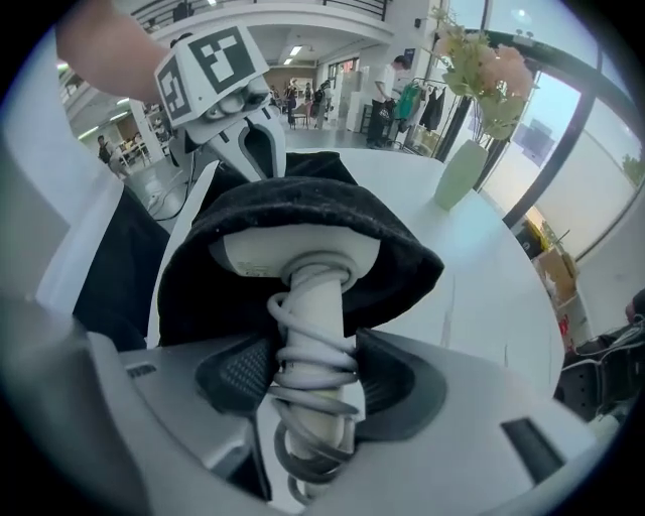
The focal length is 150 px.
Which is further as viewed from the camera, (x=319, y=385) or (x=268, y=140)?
(x=268, y=140)

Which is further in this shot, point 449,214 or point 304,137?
point 304,137

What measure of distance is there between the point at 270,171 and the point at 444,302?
0.851 ft

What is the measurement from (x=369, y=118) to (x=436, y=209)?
12.500 ft

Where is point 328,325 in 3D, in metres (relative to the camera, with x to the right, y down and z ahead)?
(0.004, 0.040, 0.078)

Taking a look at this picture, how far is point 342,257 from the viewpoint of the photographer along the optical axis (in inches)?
3.68

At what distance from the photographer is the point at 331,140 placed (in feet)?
8.41

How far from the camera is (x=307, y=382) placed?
6.0 cm

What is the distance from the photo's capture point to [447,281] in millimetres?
147

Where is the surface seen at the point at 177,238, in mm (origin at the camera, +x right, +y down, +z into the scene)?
(-185, -18, 156)

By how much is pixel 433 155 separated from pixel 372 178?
3252 millimetres

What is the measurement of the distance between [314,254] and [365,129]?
4095 mm

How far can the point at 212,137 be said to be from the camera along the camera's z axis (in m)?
0.11

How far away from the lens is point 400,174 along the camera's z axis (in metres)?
0.28

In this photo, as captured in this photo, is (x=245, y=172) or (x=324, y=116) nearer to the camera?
(x=245, y=172)

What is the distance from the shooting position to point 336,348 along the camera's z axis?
0.07 metres

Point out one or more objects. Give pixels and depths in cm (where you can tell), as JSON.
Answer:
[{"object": "dryer", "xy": [303, 255], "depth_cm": 9.2}, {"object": "cord", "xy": [307, 354]}]

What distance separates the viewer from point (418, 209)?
0.22m
